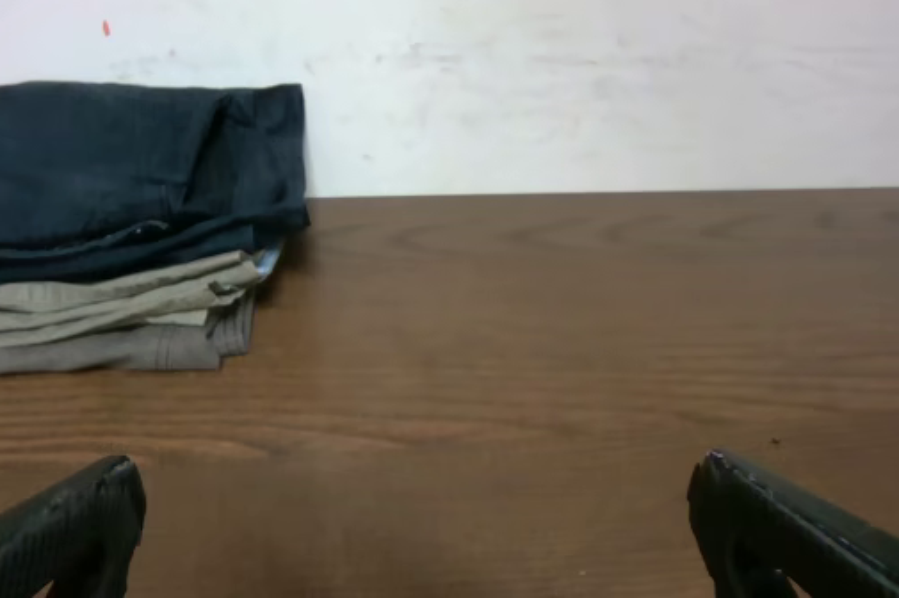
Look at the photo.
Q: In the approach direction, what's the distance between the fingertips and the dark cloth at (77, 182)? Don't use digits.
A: Thirteen inches.
